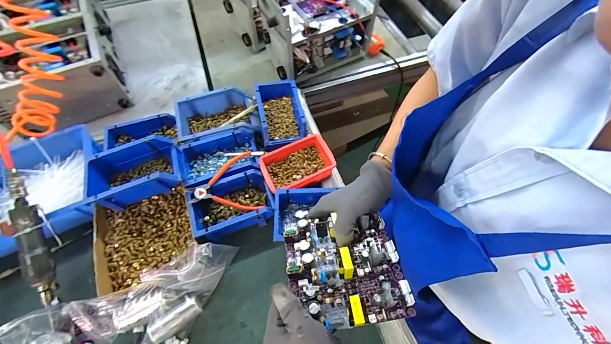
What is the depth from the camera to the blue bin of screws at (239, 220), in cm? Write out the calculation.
Edge pixels: (190, 220), (271, 194)
True size across the line of sight ≈ 17.2 cm
Size in pixels = √((271 - 190)² + (220 - 194)²) = 85 px
Focal length ≈ 270 px
Distance from the camera = focal length × true size / size in pixels = 270 × 17.2 / 85 = 54.6 cm
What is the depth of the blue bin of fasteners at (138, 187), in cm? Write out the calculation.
Edge pixels: (86, 188), (179, 158)
True size across the line of sight ≈ 19.0 cm
Size in pixels = √((179 - 86)² + (188 - 158)²) = 98 px
Distance from the camera = focal length × true size / size in pixels = 270 × 19.0 / 98 = 52.3 cm
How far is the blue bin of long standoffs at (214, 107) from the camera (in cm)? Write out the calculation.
Edge pixels: (176, 125), (256, 112)
True size across the line of sight ≈ 19.5 cm
Size in pixels = √((256 - 176)² + (125 - 112)²) = 81 px
Distance from the camera = focal length × true size / size in pixels = 270 × 19.5 / 81 = 65.0 cm
